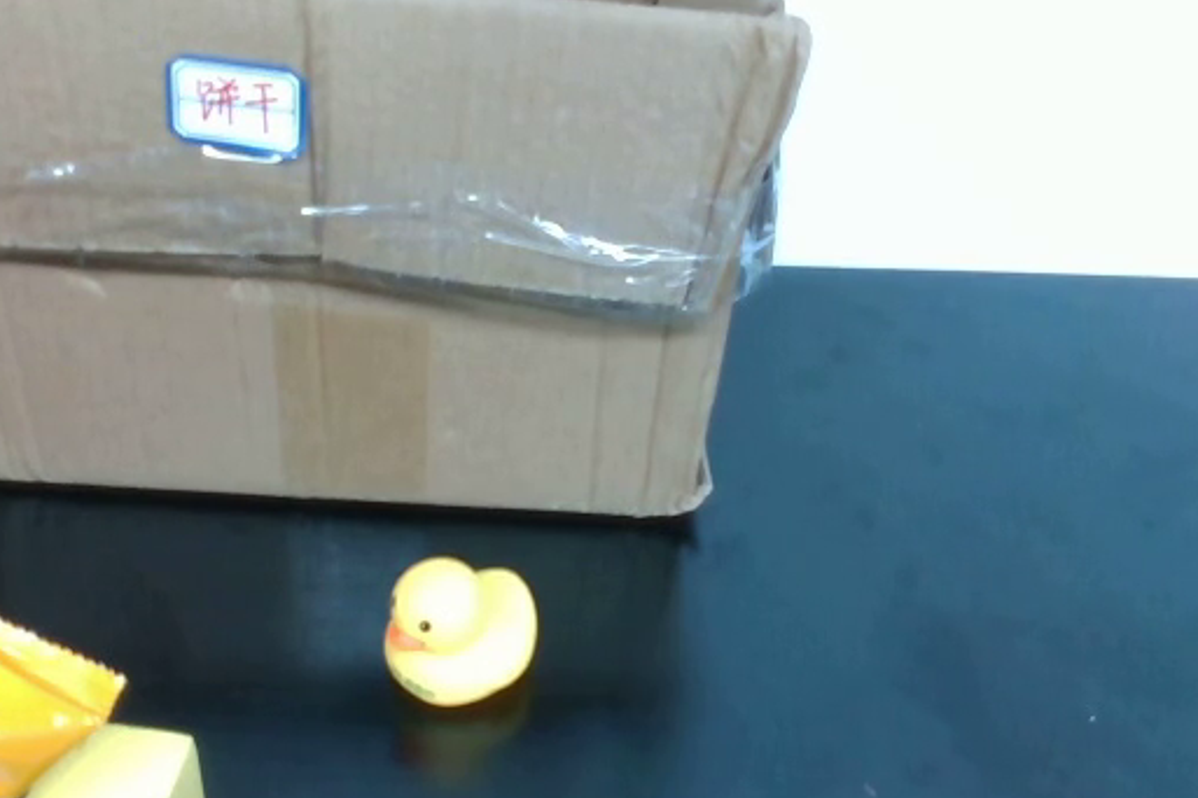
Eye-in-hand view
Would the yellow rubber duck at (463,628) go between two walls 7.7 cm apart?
Yes.
